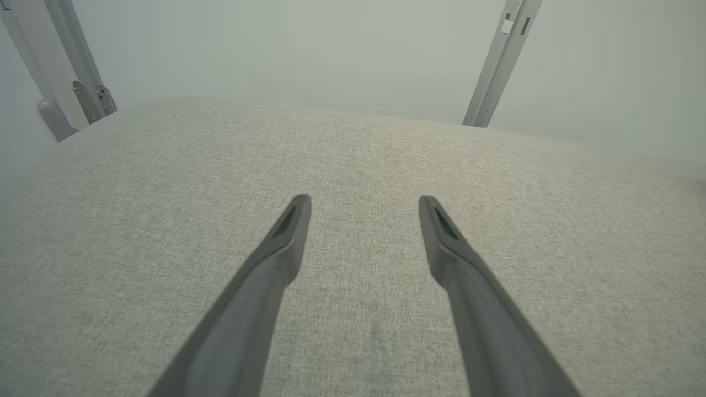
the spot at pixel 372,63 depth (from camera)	630 millimetres
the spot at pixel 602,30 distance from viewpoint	560 millimetres
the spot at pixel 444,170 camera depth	283 millimetres
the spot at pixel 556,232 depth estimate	224 millimetres
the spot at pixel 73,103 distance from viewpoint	670 millimetres
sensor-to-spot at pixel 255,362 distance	63 millimetres
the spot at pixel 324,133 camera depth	324 millimetres
